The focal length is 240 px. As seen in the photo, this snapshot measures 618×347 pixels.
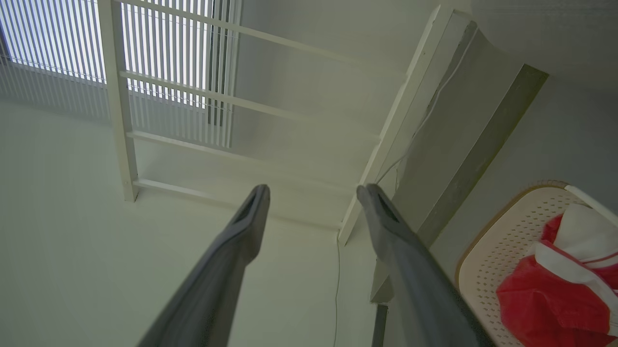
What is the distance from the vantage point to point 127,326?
2.696ft

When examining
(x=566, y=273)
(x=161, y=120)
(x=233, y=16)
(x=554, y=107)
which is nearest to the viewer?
(x=566, y=273)

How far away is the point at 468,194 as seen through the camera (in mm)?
683

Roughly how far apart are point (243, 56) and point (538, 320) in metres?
1.052

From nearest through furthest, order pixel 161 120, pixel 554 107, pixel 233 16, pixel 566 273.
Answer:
pixel 566 273
pixel 554 107
pixel 233 16
pixel 161 120

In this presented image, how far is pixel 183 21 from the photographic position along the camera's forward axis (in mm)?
719

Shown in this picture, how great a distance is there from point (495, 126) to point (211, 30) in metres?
0.851

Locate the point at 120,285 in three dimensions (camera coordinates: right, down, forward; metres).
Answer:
(-0.718, 0.420, 0.855)

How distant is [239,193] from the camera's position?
3.330 feet

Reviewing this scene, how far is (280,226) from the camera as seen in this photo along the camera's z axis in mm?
955

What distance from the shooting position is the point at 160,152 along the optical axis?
3.315 ft

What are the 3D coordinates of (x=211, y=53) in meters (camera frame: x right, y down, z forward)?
(-0.333, -0.395, 0.770)

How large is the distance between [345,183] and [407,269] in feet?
3.250

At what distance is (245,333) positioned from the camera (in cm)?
83.3

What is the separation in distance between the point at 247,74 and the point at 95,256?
91.0cm

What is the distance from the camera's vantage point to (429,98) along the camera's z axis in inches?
34.07

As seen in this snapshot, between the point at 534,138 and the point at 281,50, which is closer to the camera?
the point at 534,138

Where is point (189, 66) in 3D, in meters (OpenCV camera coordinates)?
(-0.421, -0.366, 0.799)

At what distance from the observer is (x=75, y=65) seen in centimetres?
94.2

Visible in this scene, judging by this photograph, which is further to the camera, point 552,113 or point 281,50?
point 281,50

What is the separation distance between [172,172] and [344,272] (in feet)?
2.739

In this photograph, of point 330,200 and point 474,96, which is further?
point 330,200

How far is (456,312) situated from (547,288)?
48.3 cm
